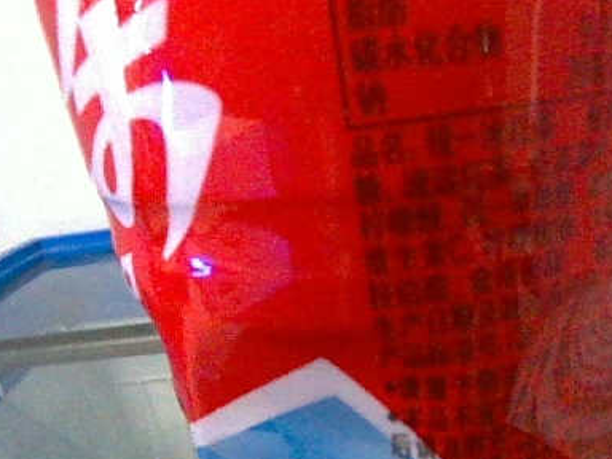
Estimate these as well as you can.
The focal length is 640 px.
Looking at this photo, what's the depth of the spot at pixel (356, 70)?
A. 4.9 cm
B. 1.3 cm
C. 2.5 cm
D. 9.4 cm
A
Camera distance of the spot at pixel (321, 203)?
A. 10.4 cm
B. 7.3 cm
C. 5.2 cm
C
Quick one: depth of the spot at pixel (445, 356)?
A. 5.5 cm
B. 8.1 cm
A
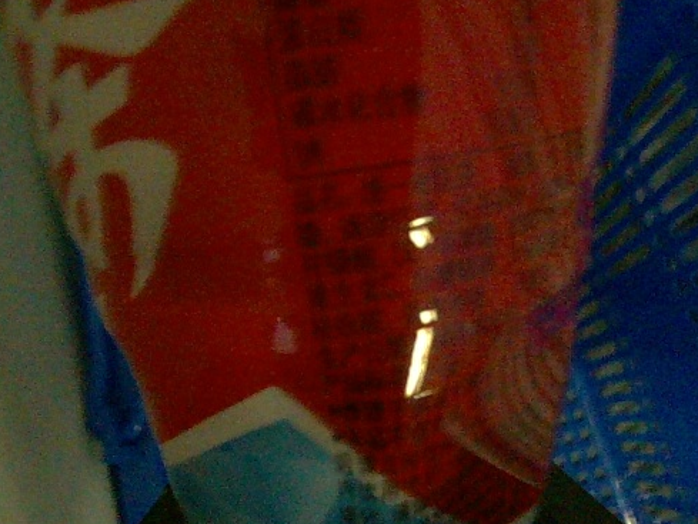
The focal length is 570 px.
Looking at this photo, what's the depth of the spot at pixel (677, 190)?
A. 36.6 cm
B. 76.8 cm
A
Camera distance of the spot at pixel (630, 280)?
A. 75.4 cm
B. 41.5 cm
B
Quick one: depth of the spot at pixel (647, 74)?
A. 71.5 cm
B. 36.5 cm
C. 51.1 cm
B
